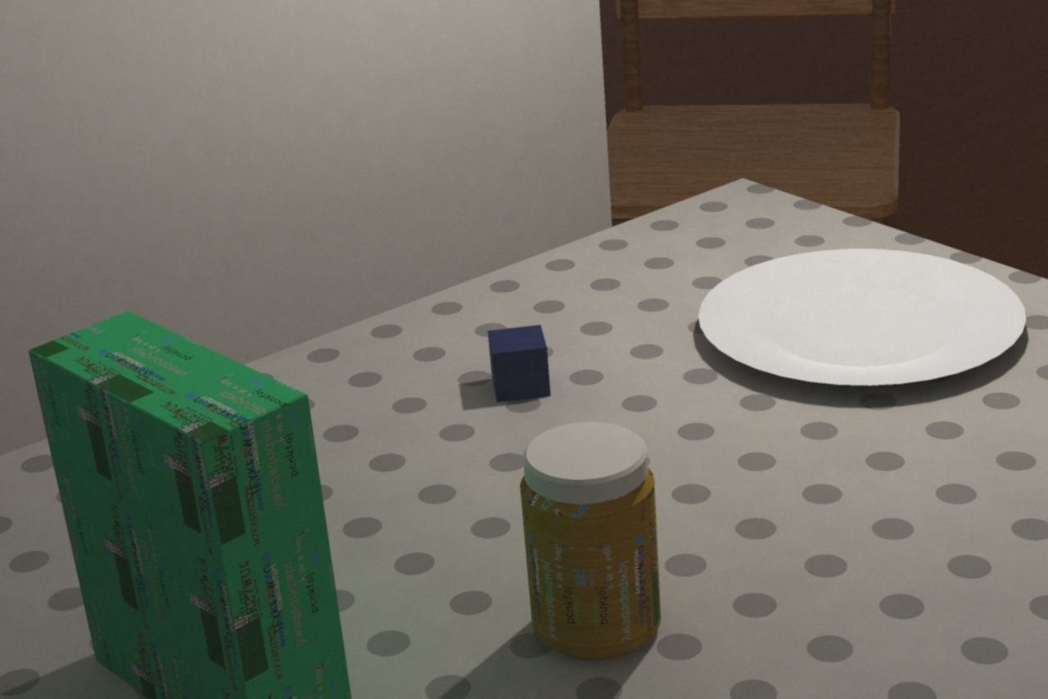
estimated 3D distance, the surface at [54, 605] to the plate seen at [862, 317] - 61.9 centimetres
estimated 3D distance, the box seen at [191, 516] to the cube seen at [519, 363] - 42.8 centimetres
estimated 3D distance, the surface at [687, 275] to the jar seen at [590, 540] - 53.0 centimetres
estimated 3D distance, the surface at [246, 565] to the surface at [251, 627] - 3.4 centimetres
